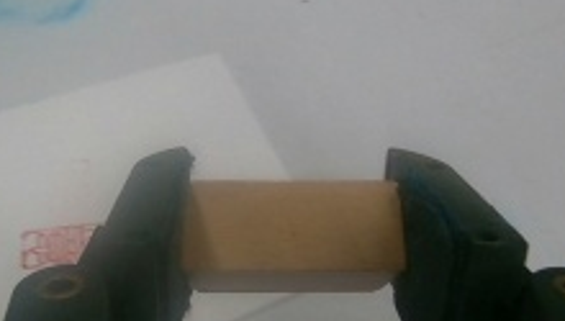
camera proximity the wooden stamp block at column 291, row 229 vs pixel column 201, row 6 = wooden stamp block at column 291, row 229
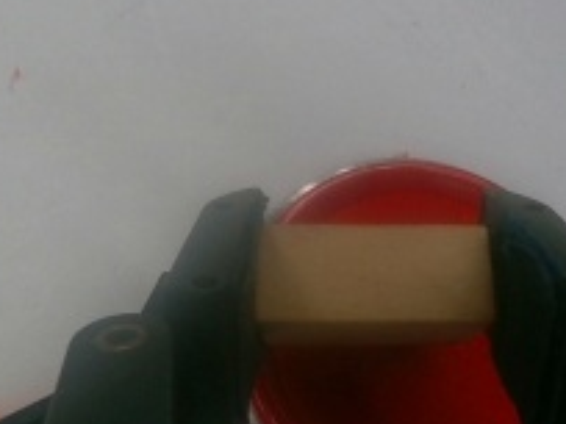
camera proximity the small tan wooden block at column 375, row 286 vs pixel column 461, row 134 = small tan wooden block at column 375, row 286
